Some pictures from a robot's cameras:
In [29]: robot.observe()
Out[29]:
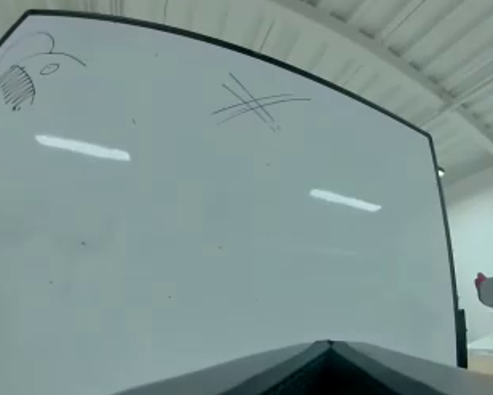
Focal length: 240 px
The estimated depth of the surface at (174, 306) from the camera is 33.2 centimeters.
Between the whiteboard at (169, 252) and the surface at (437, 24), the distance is 214.4 centimeters.
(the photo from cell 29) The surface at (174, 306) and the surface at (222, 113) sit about 34.0 centimeters from each other.
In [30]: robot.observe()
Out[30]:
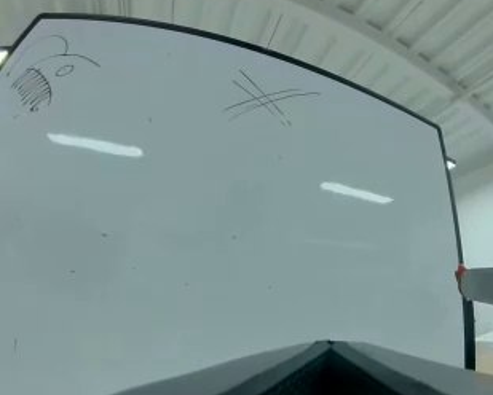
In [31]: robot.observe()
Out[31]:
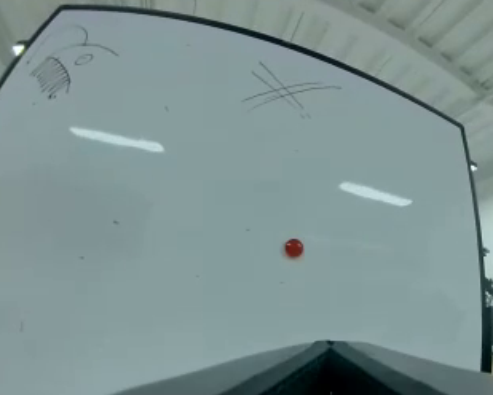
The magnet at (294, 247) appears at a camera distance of 38.1 centimeters.
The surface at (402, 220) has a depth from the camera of 42.2 centimeters.
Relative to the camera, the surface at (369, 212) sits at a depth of 41.8 centimeters.
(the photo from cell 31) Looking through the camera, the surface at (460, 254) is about 41.3 centimeters away.
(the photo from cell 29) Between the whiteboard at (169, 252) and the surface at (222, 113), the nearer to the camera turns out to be the whiteboard at (169, 252).
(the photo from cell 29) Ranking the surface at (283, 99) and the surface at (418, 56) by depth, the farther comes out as the surface at (418, 56).
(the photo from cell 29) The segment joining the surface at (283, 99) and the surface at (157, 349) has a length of 51.3 centimeters.
